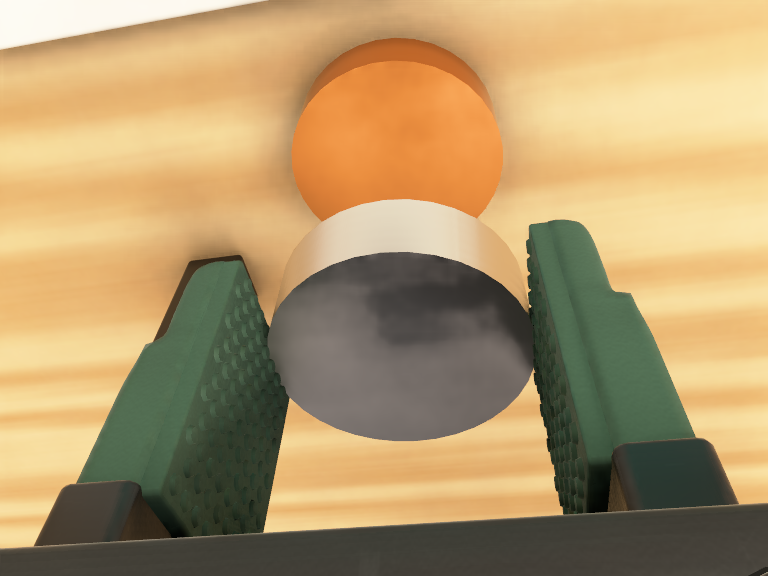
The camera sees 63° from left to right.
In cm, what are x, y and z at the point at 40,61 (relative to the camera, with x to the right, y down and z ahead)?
(-12.5, -8.3, 22.9)

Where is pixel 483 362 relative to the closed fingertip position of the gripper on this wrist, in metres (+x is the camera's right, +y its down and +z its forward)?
(0.018, 0.010, 0.000)

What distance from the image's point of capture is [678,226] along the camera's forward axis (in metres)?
0.27

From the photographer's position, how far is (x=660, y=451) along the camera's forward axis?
2.87 inches

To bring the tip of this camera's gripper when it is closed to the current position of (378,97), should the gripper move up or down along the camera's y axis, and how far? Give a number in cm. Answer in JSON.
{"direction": "up", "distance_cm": 6.9}

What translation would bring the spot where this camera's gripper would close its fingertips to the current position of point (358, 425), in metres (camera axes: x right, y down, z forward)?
(-0.009, 0.027, 0.015)

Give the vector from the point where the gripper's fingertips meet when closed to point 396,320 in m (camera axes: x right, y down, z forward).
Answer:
(0.000, 0.001, -0.007)

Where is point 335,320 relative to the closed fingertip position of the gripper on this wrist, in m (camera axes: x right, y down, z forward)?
(-0.012, 0.001, -0.006)

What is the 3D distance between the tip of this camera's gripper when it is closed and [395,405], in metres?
0.02

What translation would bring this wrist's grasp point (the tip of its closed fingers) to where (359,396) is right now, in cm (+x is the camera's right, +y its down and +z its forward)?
(-0.8, 1.9, 0.8)

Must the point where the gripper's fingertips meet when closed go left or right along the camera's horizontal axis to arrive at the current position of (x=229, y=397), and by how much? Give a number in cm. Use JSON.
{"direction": "left", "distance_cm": 2.9}

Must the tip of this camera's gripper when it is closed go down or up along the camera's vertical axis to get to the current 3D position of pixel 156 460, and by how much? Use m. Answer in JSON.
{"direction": "down", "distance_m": 0.019}

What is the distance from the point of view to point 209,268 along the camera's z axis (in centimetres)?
12.1

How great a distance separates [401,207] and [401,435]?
5.6 centimetres

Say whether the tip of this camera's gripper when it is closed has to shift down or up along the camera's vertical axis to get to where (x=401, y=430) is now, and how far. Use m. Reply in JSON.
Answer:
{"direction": "down", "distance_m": 0.028}

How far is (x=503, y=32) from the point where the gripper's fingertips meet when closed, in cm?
13.2

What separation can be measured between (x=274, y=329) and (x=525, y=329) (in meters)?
0.05

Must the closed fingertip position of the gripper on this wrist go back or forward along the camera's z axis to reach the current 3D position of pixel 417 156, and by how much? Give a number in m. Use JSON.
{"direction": "forward", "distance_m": 0.092}

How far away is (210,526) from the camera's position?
0.313ft

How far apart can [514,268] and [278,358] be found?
0.05 metres
